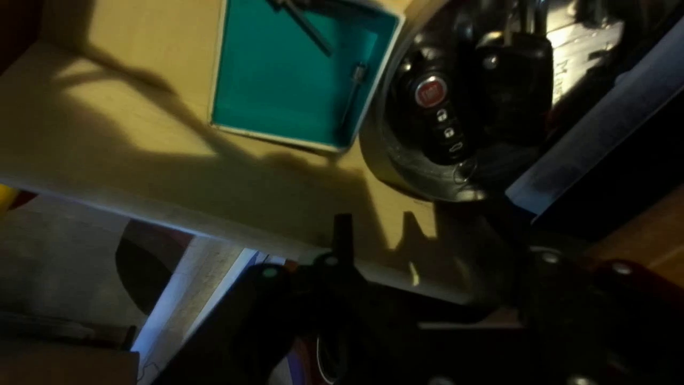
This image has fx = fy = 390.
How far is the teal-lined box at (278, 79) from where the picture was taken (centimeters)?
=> 17.9
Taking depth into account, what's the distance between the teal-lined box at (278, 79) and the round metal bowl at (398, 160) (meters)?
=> 0.079
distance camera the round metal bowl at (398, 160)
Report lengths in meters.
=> 0.217
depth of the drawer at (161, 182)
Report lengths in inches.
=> 5.7
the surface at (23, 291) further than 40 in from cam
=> yes
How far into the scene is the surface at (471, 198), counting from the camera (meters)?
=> 0.234
